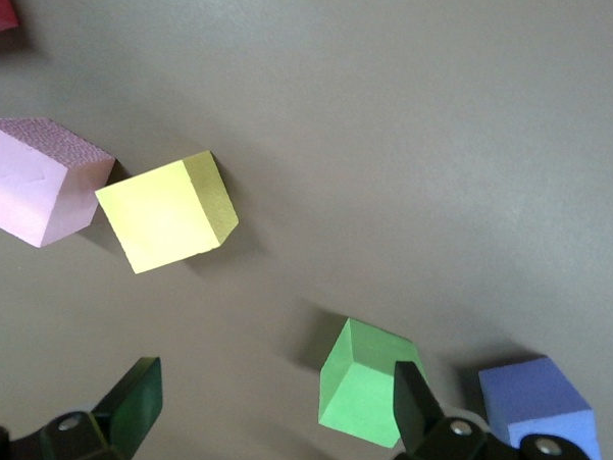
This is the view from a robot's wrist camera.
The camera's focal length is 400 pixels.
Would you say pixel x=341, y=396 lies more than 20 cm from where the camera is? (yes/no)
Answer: yes
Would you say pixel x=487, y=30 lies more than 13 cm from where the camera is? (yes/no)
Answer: yes
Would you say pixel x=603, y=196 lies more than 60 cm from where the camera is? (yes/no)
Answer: no
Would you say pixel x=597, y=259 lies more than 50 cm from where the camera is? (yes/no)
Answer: no
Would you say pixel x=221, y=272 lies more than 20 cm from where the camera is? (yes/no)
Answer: yes
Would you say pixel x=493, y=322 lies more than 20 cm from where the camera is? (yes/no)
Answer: yes
